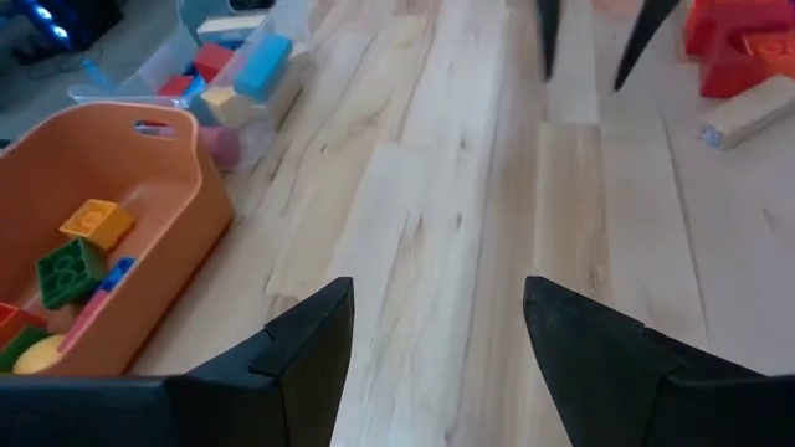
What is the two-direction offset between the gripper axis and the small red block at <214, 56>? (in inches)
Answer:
The horizontal and vertical correction to target the small red block at <214, 56> is 7.2 inches to the left and 3.1 inches up.
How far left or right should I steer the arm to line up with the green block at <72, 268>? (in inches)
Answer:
To be in line with the green block at <72, 268>, the fingertips should slide 9.4 inches to the left.
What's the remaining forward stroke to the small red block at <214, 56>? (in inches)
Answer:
Counting only the direction the gripper points, the small red block at <214, 56> is ahead of the jaw tips by 11.9 inches.
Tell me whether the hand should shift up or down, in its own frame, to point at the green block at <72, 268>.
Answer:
To aim directly at the green block at <72, 268>, the end effector must shift, in its own frame, down.
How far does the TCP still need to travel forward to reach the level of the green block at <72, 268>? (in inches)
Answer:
The remaining forward travel before the fingers are even with the green block at <72, 268> is 6.0 inches.
